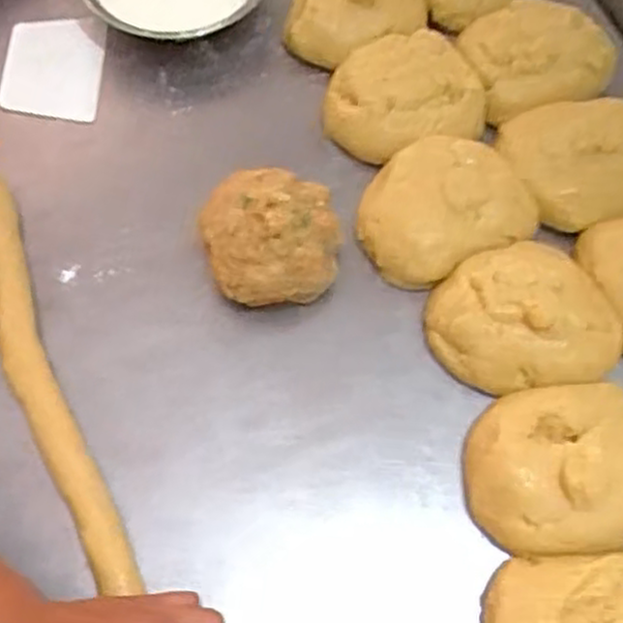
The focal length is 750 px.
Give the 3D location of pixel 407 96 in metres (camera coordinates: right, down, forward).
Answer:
(0.087, -0.195, 0.698)

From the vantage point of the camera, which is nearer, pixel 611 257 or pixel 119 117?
pixel 611 257

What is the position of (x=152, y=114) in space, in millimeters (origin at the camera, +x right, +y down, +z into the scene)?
(-157, -193, 736)

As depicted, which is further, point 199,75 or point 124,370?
point 199,75

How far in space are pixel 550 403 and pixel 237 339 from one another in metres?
0.259

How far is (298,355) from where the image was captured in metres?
0.639

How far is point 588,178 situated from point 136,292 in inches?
15.96

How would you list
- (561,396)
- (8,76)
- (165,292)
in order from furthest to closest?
1. (8,76)
2. (165,292)
3. (561,396)

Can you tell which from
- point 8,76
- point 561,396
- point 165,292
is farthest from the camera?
point 8,76

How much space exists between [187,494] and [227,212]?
23.2cm

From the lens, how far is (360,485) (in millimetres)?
591

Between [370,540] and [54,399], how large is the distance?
0.269 meters

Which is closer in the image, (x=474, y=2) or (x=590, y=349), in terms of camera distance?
(x=590, y=349)

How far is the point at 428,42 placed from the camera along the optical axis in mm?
721

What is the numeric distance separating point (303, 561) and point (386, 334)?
7.87 inches

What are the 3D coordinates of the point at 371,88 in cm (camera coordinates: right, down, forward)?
(5.4, -20.3, 69.7)

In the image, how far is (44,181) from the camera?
2.279 feet

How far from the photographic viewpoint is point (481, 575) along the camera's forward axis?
57.1 centimetres

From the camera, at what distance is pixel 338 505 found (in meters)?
0.583

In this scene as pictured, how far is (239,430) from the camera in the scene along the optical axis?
23.89 inches

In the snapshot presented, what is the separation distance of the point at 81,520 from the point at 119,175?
0.328 metres

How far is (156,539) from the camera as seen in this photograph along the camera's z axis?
0.574 m

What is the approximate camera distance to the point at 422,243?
0.649m
